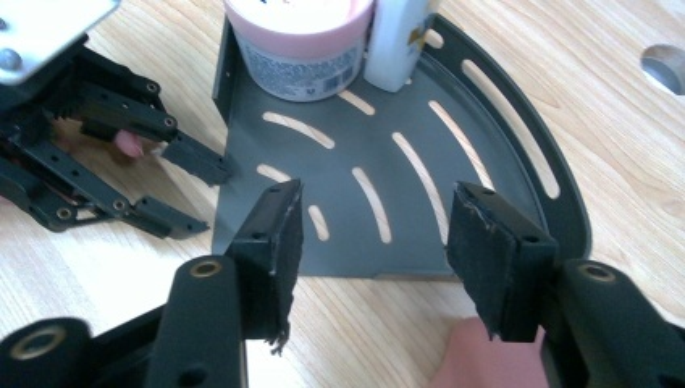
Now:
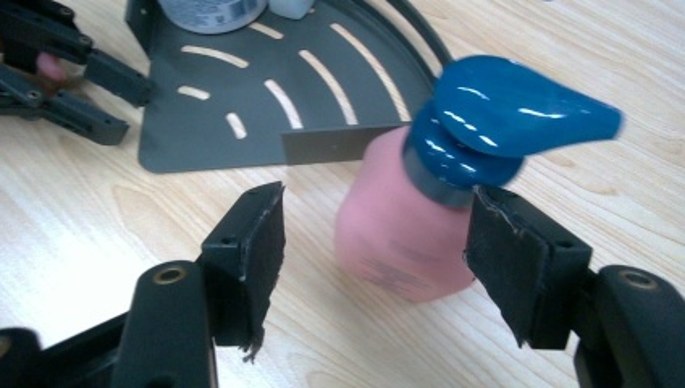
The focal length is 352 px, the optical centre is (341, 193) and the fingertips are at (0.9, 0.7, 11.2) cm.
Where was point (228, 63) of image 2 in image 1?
[313, 141]
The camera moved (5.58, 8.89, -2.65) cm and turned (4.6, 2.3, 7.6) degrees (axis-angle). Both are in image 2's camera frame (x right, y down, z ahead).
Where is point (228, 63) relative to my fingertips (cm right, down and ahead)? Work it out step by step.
In image 1: (313, 141)
Lens distortion: small
Without the rotation = (313, 141) rotated by (-4.6, -2.3, -7.6) degrees = (294, 174)
Disparity in y = 174 - 63 = 111 px
Pixels from centre = 174 - 193 = -19 px
Depth = (focal length * move down - pixels from centre * move ahead) / disparity = (352 * 8.89 - (-19) * (-2.65)) / 111 = (3129.28 - 50.35) / 111 = 3078.93 / 111 = 27.7 cm
Right of the camera = (x - centre x) * depth / focal length = (228 - 341) * 27.7 / 352 = -8.9 cm
Down from the camera = (y - centre y) * depth / focal length = (63 - 193) * 27.7 / 352 = -10.2 cm
From the fingertips = (right, down, depth) - fingertips = (-8.9, -10.2, 27.7) - (0.9, 0.7, 11.2) = (-9.8, -10.9, 16.5) cm
Between the fingers? no
